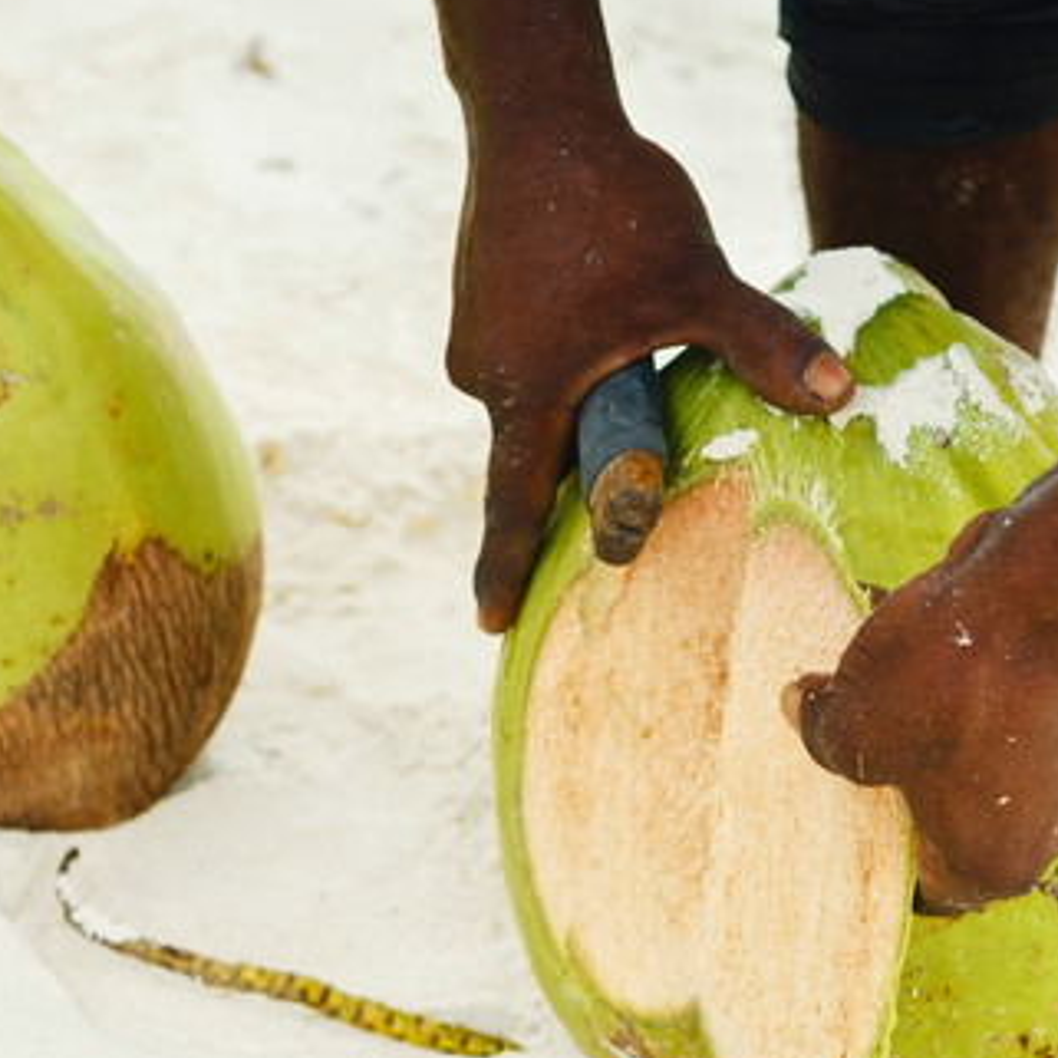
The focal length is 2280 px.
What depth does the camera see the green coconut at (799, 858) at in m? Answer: 0.66 m
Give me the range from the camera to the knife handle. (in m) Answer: 0.64 m
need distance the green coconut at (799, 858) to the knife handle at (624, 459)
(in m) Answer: 0.12 m
